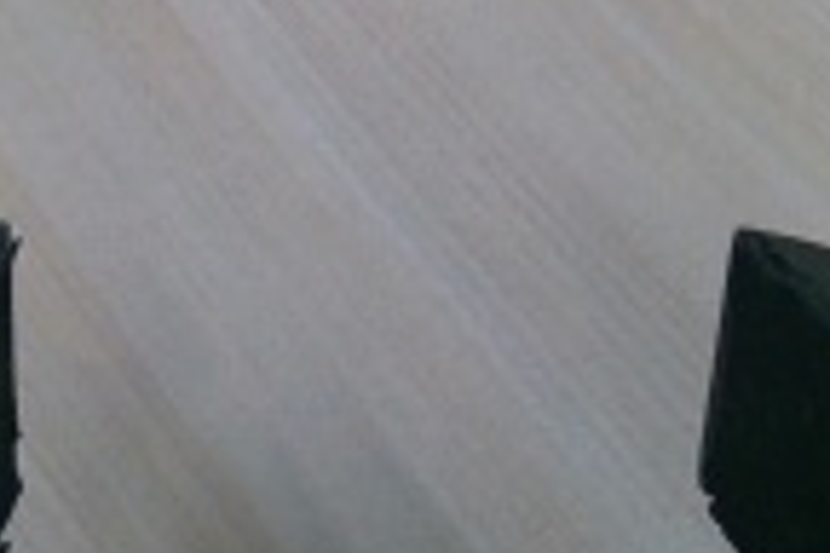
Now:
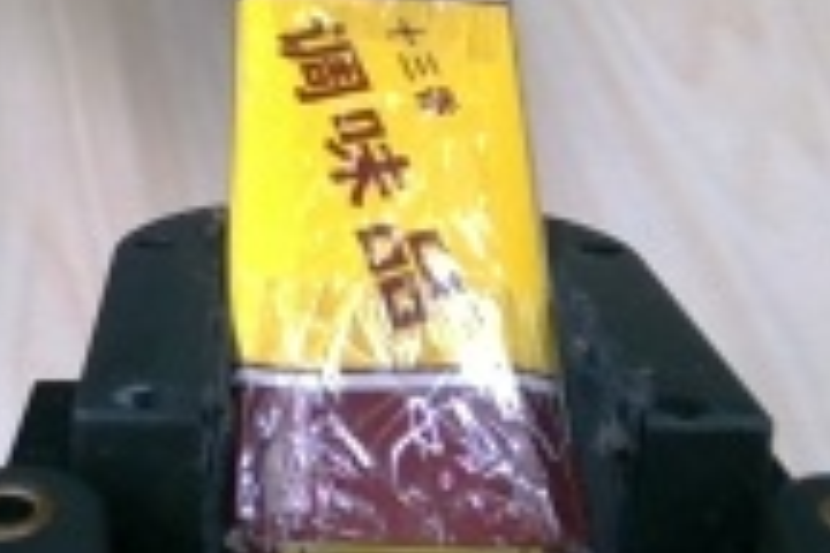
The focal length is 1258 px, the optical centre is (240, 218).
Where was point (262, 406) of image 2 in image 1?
moved
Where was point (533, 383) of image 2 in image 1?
moved
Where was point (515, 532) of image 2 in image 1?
moved
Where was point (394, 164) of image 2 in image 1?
moved
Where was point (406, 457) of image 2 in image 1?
moved
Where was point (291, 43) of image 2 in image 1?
moved
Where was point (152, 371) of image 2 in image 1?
on the gripper
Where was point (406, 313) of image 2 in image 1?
moved
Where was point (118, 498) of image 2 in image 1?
on the gripper
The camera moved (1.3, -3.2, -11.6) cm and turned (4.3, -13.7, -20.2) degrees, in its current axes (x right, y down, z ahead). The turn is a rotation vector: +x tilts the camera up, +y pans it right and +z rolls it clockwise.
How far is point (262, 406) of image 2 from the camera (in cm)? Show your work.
Same point in image 1: it moved, so can't triangulate
Depth ≈ 8.2 cm
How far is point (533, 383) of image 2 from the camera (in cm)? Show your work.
Same point in image 1: it moved, so can't triangulate
Depth ≈ 8.4 cm
